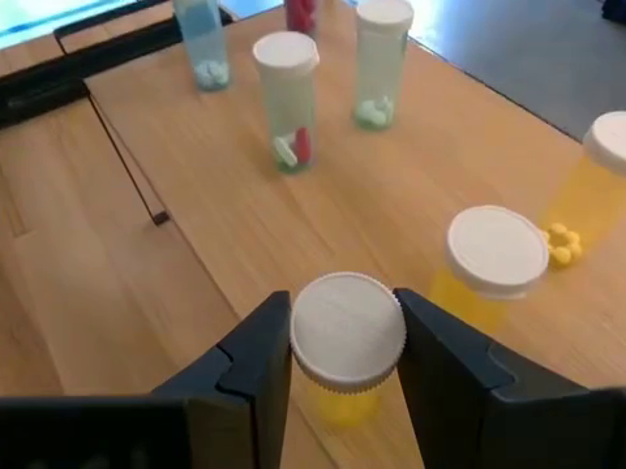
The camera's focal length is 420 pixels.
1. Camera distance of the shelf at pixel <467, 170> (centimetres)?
21.9 centimetres.
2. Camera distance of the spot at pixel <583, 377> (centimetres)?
15.5 centimetres.
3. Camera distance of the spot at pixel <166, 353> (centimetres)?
31.2 centimetres.
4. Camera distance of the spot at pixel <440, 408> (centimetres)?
7.4 centimetres.
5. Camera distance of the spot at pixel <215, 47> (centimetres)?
24.3 centimetres.
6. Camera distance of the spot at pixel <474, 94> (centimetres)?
25.5 centimetres.
